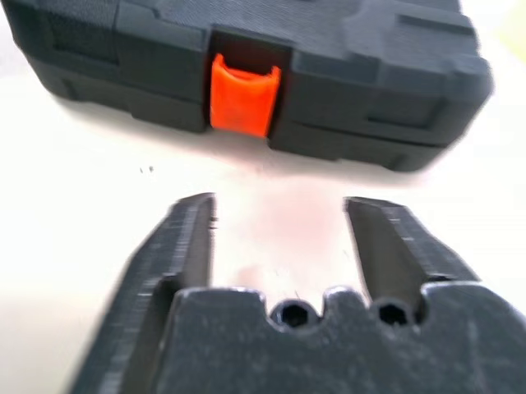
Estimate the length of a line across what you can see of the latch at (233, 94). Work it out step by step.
Real size ≈ 2.8 cm
Endpoints: (210, 89), (275, 103)
Size in the image = √((275 - 210)² + (103 - 89)²) = 66 px
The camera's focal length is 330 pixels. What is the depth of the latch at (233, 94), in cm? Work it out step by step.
Depth = focal length · real size / size in the image = 330 · 2.8 / 66 = 14.0 cm
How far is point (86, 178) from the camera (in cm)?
15.4
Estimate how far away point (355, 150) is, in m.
0.16
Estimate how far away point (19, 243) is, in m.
0.13
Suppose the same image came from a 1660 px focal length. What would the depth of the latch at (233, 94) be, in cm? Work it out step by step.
Depth = focal length · real size / size in the image = 1660 · 2.8 / 66 = 70.4 cm
